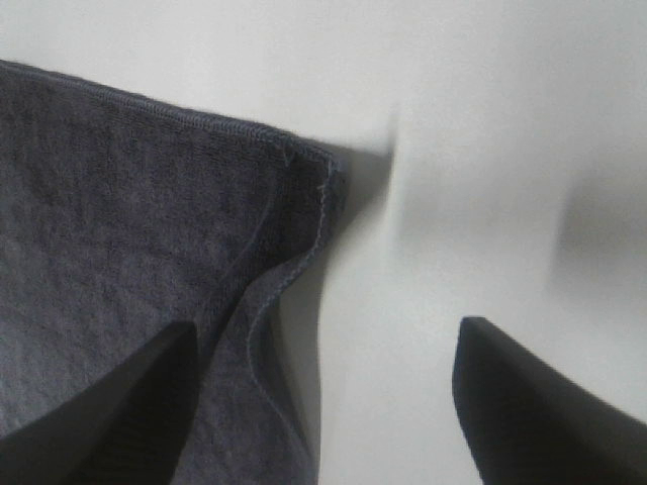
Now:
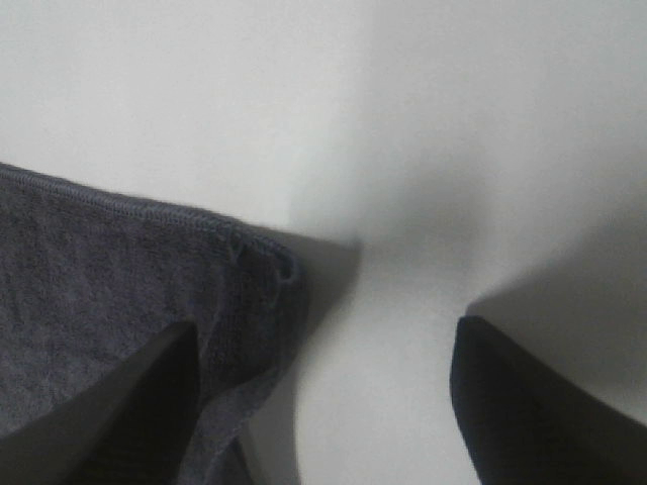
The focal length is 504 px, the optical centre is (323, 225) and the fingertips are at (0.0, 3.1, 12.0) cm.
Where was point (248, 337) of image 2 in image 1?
[289, 232]
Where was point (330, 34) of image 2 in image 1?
out of view
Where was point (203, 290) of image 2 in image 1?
[255, 192]
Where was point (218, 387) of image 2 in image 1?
[261, 270]
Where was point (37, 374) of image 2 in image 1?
[92, 269]
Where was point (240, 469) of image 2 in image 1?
[269, 336]
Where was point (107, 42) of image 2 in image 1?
out of view
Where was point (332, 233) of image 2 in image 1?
[371, 145]
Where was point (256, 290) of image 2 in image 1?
[301, 192]
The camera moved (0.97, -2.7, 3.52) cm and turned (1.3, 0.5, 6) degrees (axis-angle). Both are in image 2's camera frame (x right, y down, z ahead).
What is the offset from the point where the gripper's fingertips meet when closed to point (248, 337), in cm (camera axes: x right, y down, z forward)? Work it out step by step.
Match in image 1: (289, 232)
Lens distortion: small
Without the rotation = (289, 232) rotated by (-1.3, -0.5, -6) degrees = (286, 247)
Shift in y = 247 - 337 = -90 px
Pixels from centre = 247 - 225 = 22 px
Depth = (focal length · move down - pixels from centre · move ahead) / shift = (504 · (-2.7) - 22 · 3.52) / (-90) = (-1360.8 - 77.44) / (-90) = -1438.24 / (-90) = 16.0 cm
Right of the camera = (x - centre x) · depth / focal length = (248 - 323) · 16.0 / 504 = -2.4 cm
Down from the camera = (y - centre y) · depth / focal length = (337 - 225) · 16.0 / 504 = 3.6 cm
Offset = (right, down, depth) - fingertips = (-2.4, 3.6, 16.0) - (0.0, 3.1, 12.0) = (-2.4, 0.5, 4.0) cm
Would closing now pinch that exact spot? no
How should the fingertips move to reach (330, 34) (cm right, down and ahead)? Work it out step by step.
Match in image 1: out of view, so can't triangulate
Estimated depth ≈ 11.9 cm
Right of the camera = (x - centre x) · depth / focal length = (330 - 323) · 11.9 / 504 = 0.2 cm
Down from the camera = (y - centre y) · depth / focal length = (34 - 225) · 11.9 / 504 = -4.5 cm
Offset = (right, down, depth) - fingertips = (0.2, -4.5, 11.9) - (0.0, 3.1, 12.0) = (0.2, -7.6, -0.1) cm
Would closing now pinch that exact spot? no
